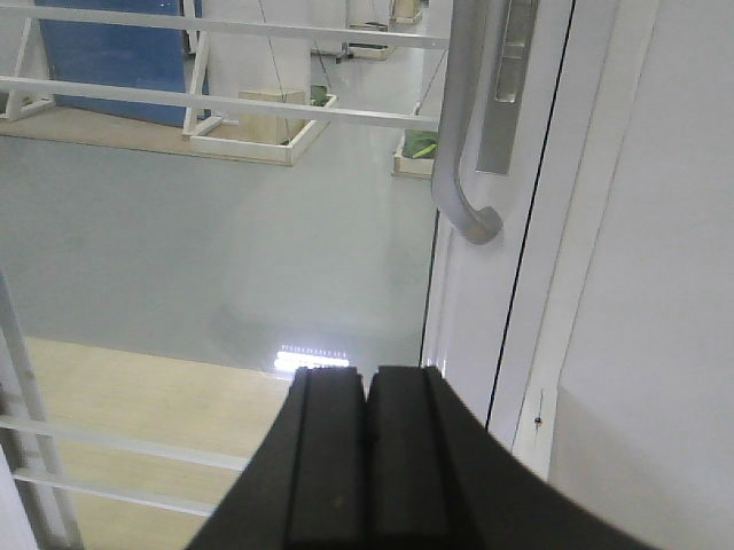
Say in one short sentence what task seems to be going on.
The gripper seems to be approaching a door, perhaps to open it.
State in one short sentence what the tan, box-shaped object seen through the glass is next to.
The tan box-shaped object is next to something green.
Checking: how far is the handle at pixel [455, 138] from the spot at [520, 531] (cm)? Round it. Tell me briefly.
~40 centimetres
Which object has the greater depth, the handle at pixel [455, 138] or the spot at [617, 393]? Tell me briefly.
The spot at [617, 393], it's more distant.
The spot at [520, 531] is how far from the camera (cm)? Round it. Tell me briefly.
Maybe 7 centimetres.
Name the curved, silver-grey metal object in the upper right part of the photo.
A door handle
